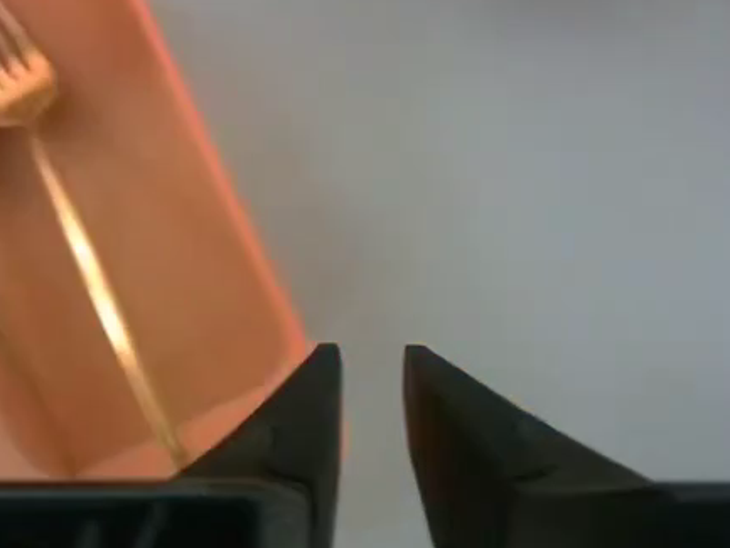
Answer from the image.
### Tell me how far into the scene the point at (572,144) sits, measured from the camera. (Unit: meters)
0.210 meters.

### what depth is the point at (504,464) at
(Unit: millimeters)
63 millimeters.

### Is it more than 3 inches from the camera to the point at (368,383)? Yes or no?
Yes.

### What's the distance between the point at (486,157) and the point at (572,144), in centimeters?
3.4 centimeters.

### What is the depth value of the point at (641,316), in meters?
0.226 meters.

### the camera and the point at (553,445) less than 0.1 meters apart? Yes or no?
Yes.

